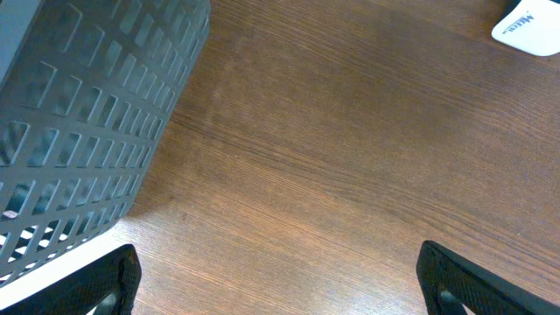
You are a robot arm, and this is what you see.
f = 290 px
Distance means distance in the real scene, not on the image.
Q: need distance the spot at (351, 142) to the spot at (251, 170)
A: 0.142 m.
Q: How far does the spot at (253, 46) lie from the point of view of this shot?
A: 0.403 m.
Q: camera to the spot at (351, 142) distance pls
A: 0.391 m.
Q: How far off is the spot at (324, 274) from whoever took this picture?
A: 0.378 m.
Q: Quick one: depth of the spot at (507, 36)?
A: 0.383 m.
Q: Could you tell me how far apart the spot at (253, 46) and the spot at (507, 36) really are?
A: 0.349 m.
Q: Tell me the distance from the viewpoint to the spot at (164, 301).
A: 0.377 m.
